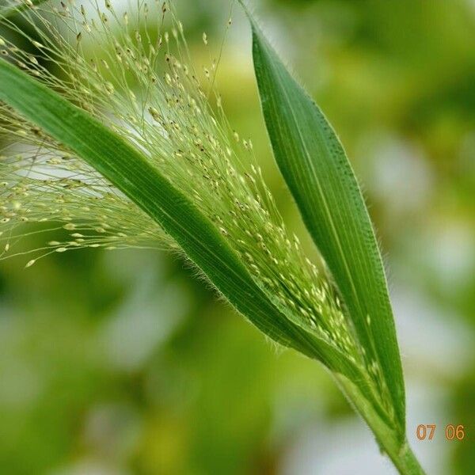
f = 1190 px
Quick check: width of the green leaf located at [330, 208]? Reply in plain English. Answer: The green leaf located at [330, 208] measures 0.6 in across.
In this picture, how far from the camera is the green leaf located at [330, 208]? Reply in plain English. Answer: From the lens, the green leaf located at [330, 208] is about 12.2 in away.
